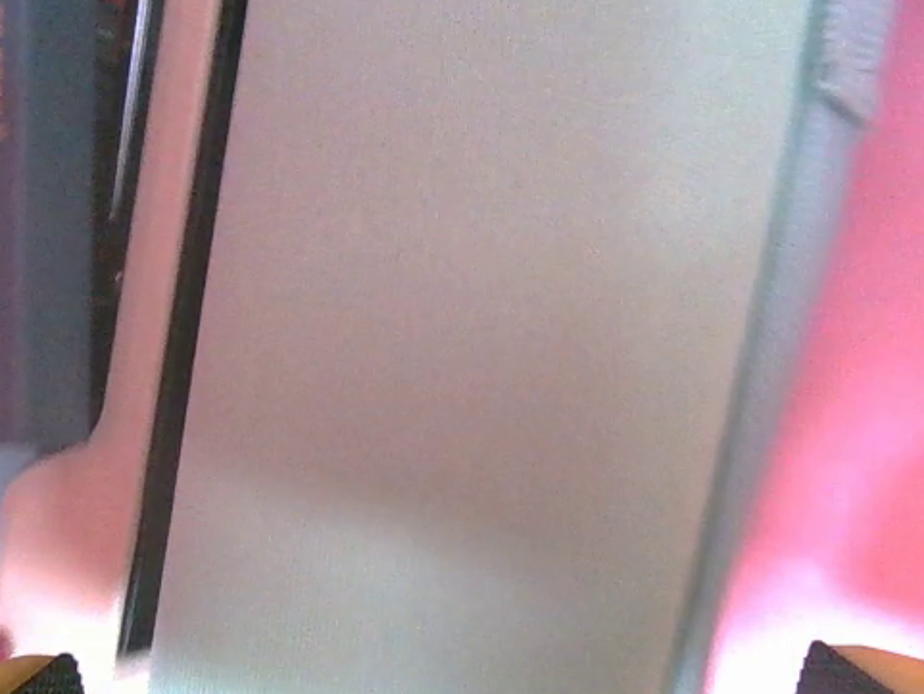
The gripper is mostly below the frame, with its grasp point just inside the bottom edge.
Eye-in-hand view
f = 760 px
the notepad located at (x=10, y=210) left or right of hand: left
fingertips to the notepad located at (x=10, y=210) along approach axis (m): 0.043
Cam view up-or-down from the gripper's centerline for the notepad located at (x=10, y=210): up
